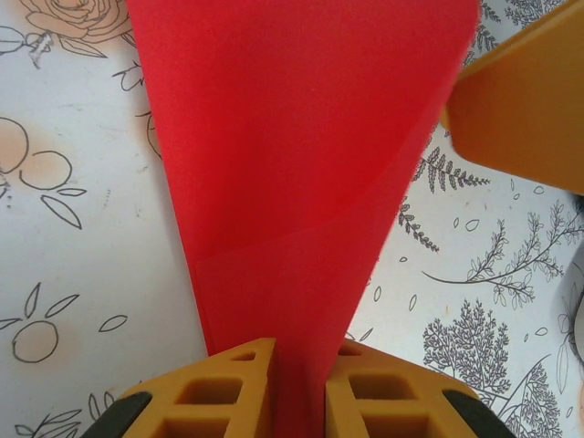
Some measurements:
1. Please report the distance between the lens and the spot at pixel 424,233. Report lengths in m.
0.128 m
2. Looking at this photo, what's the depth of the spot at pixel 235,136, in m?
0.089 m
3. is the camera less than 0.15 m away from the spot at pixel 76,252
Yes
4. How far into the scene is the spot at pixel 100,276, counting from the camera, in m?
0.081 m
